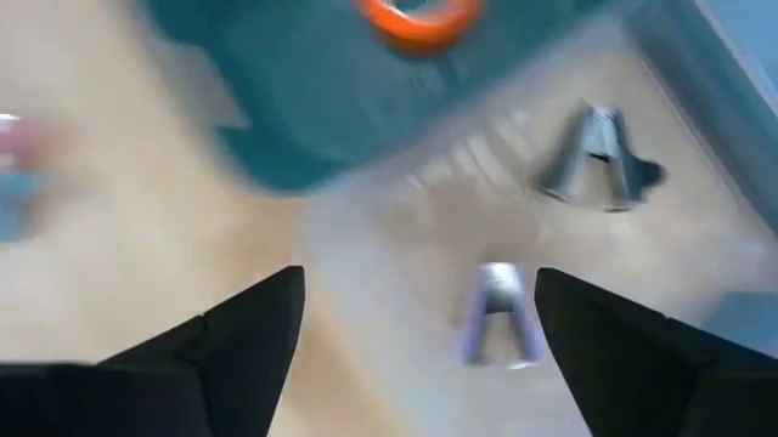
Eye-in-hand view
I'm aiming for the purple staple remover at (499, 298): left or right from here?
right
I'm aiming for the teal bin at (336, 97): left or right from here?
left
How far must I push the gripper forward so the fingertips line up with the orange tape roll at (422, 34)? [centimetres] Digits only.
13.2
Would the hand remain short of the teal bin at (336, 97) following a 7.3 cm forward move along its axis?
yes
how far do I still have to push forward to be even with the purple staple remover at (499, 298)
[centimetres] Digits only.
10.3
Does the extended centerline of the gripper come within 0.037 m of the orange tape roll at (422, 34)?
no
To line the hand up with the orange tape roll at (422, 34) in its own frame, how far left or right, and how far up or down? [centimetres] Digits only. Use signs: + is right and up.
[0.8, 7.3]
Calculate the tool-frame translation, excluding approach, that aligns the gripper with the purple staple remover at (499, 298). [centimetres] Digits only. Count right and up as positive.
[5.5, -6.9]
